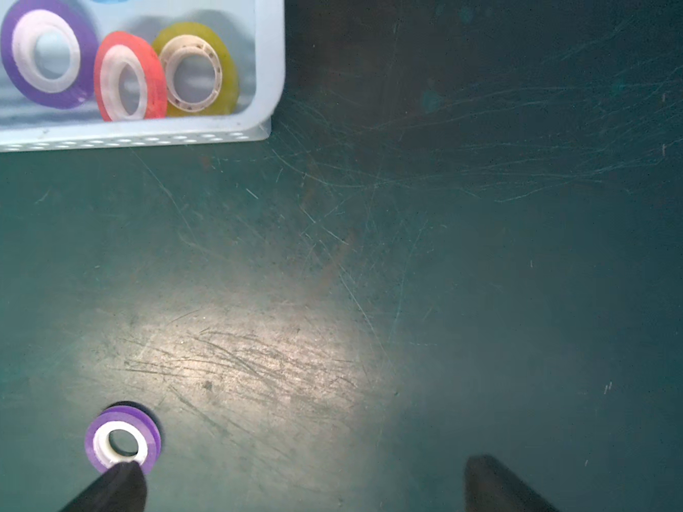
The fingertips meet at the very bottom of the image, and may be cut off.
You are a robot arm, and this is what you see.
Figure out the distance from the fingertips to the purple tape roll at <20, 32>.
27.6 cm

